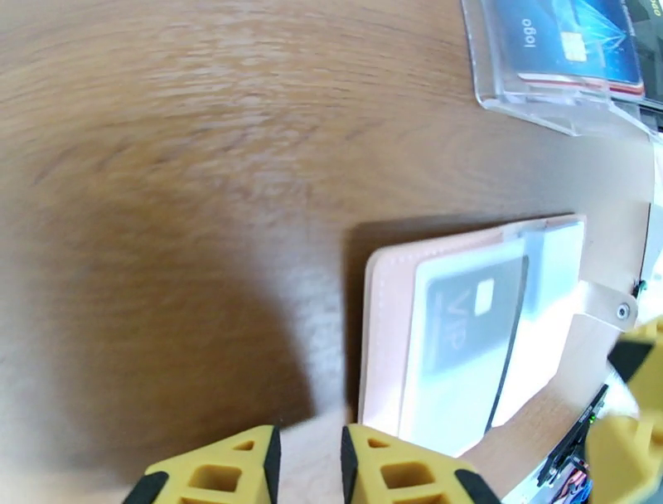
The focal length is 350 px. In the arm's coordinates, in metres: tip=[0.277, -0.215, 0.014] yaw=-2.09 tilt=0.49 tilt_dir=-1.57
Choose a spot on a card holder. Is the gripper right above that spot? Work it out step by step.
Card holder: pixel (385, 331)
Where the gripper would land: (313, 416)
Gap right in the image ≈ 0.018 m
Gap up in the image ≈ 0.029 m
Image right, in the arm's axes = (cos(yaw), sin(yaw)) = (cos(-2.09), sin(-2.09)) = (-0.496, -0.868)
Image up, in the arm's axes = (-sin(yaw), cos(yaw)) = (0.868, -0.496)
Move = gap right × image right + gap up × image up = 0.018 × (-0.496, -0.868) + 0.029 × (0.868, -0.496) = (0.016, -0.030) m
Goal = tip + move = (0.277, -0.215) + (0.016, -0.030) = (0.293, -0.245) m
Distance to move = √(0.016² + (-0.030)²) = 0.034 m
Lined up (within 0.02 m)? 0.034 ≥ 0.02, so no
